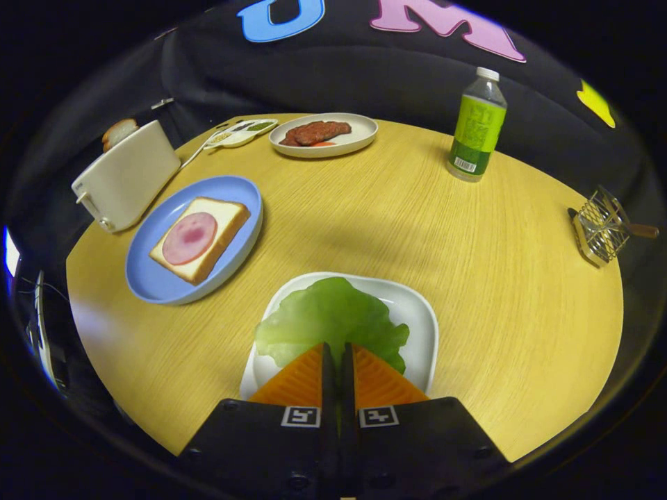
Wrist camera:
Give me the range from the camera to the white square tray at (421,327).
16.4 cm

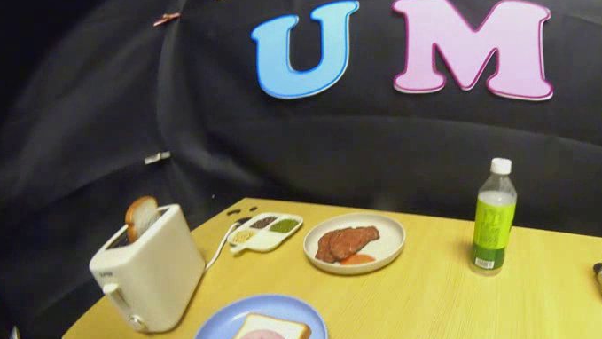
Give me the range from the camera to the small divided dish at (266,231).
67.8 cm

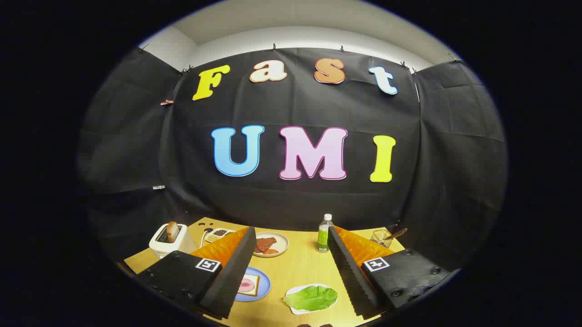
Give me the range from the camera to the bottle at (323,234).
51.2 cm

